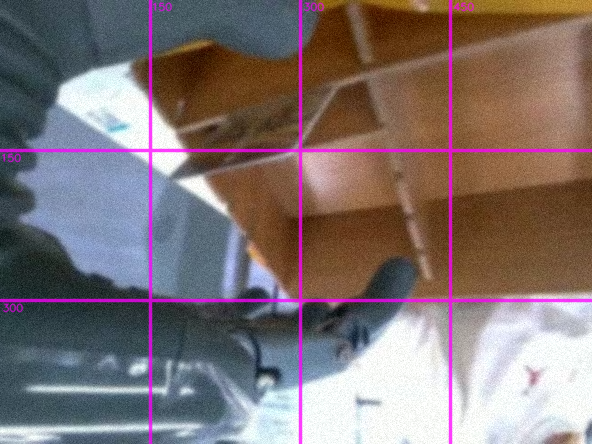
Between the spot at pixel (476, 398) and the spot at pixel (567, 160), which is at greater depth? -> spot at pixel (476, 398)
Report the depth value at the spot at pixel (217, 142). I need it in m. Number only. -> 0.16
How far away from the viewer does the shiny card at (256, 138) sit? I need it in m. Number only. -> 0.14
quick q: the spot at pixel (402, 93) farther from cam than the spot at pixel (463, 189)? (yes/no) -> No
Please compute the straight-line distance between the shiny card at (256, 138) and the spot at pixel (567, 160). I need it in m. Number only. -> 0.17
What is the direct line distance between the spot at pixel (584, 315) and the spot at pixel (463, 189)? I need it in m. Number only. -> 0.56
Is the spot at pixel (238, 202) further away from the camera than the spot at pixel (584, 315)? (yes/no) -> No
